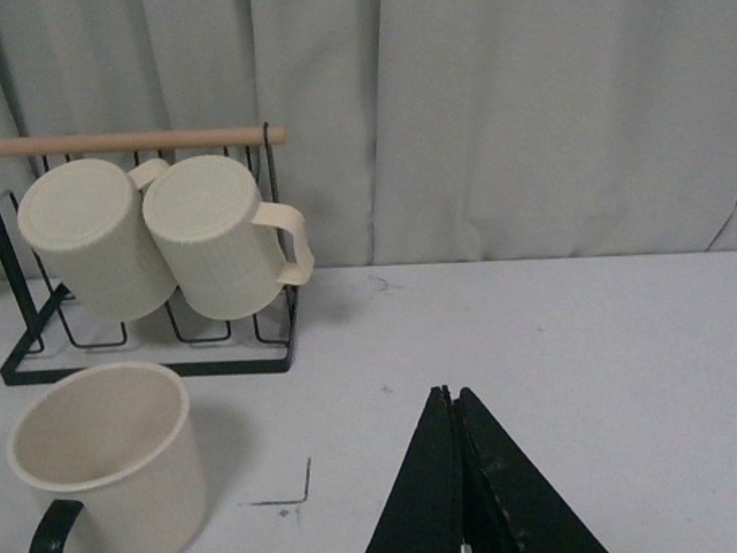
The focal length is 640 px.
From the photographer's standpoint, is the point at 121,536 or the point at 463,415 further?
the point at 121,536

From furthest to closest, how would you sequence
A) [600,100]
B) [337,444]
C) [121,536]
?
[600,100], [337,444], [121,536]

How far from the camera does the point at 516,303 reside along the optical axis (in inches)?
22.44

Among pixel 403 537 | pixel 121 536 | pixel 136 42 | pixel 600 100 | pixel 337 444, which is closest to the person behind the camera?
pixel 403 537

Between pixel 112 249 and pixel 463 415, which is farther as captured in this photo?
pixel 112 249

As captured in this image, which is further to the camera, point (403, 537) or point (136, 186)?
point (136, 186)

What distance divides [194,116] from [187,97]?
0.016 m

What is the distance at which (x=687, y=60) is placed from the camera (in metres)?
0.494

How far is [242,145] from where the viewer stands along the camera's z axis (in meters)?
0.456

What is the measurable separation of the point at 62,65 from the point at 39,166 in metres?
0.080

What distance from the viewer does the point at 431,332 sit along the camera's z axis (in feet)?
1.768

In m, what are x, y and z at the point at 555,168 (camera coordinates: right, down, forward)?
(0.162, -0.094, 0.551)

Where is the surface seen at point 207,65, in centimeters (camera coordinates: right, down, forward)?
(-12.1, -15.9, 47.8)

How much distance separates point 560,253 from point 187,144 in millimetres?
362

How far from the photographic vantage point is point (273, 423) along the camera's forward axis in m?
0.461

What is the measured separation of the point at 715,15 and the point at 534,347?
0.288m

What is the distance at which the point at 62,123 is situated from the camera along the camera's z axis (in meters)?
0.516

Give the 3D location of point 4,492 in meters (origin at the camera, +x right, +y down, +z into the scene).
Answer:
(-0.235, 0.139, 0.417)

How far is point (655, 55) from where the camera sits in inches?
19.32

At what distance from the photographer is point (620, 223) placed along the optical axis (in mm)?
596

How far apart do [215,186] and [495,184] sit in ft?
0.840

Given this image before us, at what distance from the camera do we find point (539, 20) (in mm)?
469

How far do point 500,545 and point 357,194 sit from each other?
508mm
